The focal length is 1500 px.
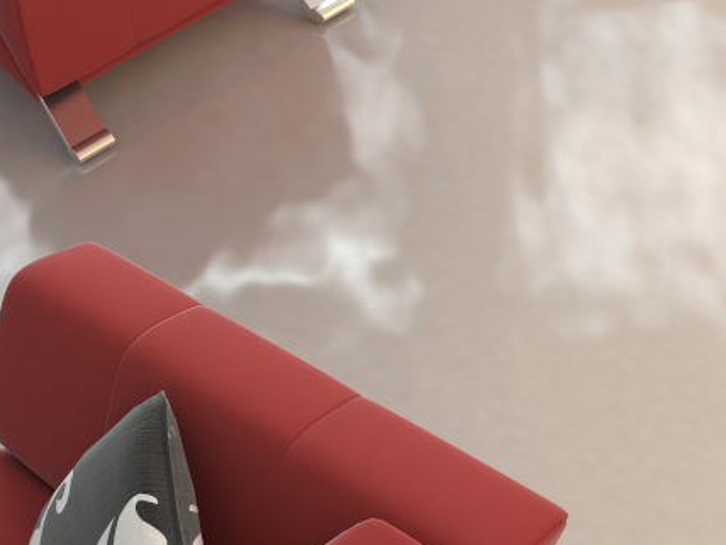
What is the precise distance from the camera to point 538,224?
3.23 meters

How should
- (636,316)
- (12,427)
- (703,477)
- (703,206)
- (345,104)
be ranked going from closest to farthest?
(12,427) < (703,477) < (636,316) < (703,206) < (345,104)

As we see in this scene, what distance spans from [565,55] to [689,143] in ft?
1.29

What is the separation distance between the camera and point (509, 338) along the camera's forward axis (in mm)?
3018

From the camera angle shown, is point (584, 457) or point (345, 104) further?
point (345, 104)

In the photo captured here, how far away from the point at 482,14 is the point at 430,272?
33.4 inches

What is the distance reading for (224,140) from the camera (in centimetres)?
344

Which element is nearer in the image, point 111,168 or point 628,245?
point 628,245

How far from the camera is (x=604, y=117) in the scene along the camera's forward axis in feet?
11.3

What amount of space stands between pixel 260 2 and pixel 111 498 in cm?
207

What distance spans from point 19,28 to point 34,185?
0.36 meters

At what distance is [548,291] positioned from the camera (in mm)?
3100

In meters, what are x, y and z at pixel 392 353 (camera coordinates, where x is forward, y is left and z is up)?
(3.00, -0.06, -0.16)

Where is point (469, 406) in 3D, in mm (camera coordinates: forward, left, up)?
(2905, -203, -258)

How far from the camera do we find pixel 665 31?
3.64 m

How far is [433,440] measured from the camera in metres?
2.00

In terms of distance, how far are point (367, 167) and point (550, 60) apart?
54cm

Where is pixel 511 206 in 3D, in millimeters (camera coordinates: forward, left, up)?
(3267, -314, 139)

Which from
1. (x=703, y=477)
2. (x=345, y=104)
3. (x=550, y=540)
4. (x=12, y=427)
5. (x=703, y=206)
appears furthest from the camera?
(x=345, y=104)

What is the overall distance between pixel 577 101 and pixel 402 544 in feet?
6.06

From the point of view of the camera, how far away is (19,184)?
3367 millimetres

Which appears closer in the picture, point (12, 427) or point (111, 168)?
point (12, 427)

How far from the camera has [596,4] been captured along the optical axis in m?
3.72
